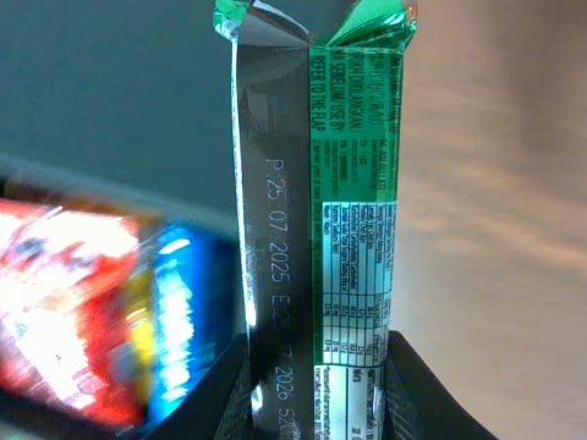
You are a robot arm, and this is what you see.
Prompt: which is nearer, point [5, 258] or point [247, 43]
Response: Point [247, 43]

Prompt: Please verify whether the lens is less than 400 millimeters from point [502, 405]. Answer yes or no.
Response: Yes

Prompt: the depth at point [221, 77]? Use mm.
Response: 210 millimeters

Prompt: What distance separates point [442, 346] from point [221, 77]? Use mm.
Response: 212 millimeters

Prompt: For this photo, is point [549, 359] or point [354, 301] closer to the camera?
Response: Point [354, 301]

